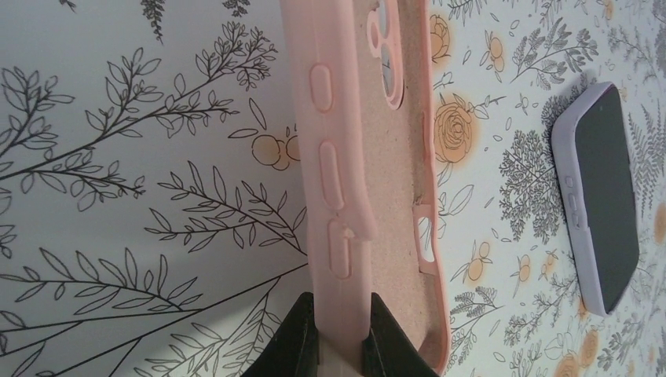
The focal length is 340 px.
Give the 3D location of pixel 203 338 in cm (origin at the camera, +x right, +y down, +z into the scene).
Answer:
(-3.6, 4.2, 9.4)

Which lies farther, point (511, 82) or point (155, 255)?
point (511, 82)

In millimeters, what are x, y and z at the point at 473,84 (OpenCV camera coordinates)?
(64, -47, 155)

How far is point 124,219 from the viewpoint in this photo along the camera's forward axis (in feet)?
0.270

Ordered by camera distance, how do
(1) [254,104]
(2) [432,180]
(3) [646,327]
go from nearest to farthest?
(1) [254,104], (2) [432,180], (3) [646,327]

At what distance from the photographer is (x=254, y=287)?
10.1cm

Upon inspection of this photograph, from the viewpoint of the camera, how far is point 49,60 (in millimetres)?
73

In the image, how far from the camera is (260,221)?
10.0 cm

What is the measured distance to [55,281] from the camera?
0.248ft

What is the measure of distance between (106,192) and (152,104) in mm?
24

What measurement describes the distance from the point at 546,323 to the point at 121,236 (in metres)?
0.233

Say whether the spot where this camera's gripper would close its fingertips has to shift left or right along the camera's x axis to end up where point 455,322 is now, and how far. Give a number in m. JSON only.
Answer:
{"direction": "right", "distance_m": 0.055}

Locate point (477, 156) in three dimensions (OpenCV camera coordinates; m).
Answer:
(0.067, -0.014, 0.159)

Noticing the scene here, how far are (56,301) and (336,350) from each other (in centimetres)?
6.4

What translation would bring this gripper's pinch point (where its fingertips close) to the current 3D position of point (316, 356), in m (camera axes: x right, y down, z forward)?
(-0.006, 0.004, -0.017)

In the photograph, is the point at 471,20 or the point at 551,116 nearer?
the point at 471,20

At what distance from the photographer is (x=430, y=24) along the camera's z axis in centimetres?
13.8

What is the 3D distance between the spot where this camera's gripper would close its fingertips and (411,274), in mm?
47

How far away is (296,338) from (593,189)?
0.218 meters

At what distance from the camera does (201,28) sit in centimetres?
8.9

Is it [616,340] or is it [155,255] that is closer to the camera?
[155,255]

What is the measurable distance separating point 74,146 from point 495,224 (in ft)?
0.564

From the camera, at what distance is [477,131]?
159mm

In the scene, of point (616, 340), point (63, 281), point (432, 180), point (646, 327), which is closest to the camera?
point (63, 281)

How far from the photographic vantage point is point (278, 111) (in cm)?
10.1

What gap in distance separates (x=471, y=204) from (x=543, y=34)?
11.1 centimetres

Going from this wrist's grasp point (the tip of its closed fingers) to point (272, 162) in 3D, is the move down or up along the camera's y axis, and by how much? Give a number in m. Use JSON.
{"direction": "up", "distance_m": 0.042}
